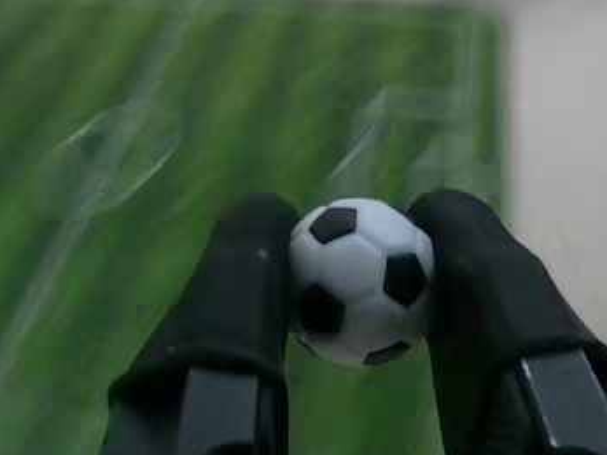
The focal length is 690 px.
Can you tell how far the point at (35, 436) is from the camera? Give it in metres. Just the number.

0.16

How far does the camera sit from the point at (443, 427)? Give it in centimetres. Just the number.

8

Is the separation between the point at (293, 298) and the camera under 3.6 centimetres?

No

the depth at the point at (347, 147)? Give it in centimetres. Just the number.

22

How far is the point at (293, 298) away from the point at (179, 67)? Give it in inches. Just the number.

7

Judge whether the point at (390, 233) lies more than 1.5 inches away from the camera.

Yes

